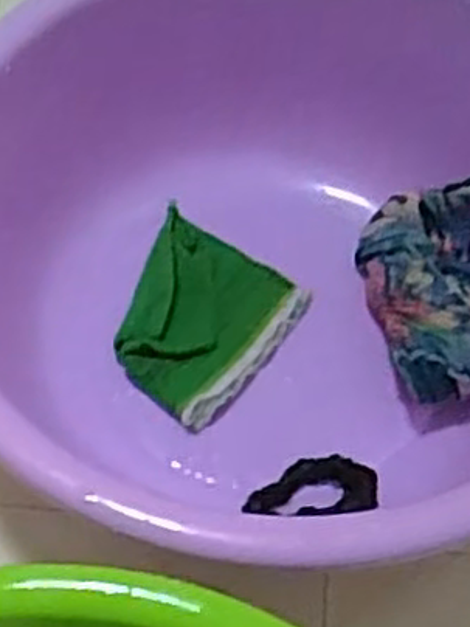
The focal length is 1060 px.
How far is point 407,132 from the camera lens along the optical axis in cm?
73.6

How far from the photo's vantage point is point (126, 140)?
74.7 cm

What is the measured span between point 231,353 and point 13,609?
0.27m

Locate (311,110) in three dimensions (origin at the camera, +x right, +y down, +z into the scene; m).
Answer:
(0.050, -0.137, 0.747)

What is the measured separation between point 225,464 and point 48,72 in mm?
280

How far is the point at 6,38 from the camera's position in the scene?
66.2cm

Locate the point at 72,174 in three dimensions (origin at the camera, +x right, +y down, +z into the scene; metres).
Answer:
(-0.111, -0.094, 0.725)

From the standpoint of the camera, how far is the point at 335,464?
664 millimetres

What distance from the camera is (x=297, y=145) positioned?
29.64 inches

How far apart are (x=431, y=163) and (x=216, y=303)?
0.17 m

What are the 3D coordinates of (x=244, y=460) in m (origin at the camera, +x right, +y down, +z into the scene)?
(0.006, 0.095, 0.679)

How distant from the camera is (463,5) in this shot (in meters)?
0.69

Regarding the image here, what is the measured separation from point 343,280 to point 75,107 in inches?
8.62

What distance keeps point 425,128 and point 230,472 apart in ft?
0.86

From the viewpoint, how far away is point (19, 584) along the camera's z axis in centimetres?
47.3

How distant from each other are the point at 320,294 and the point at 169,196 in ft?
0.42

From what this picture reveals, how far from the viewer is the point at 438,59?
2.341ft

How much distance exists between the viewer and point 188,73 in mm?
739
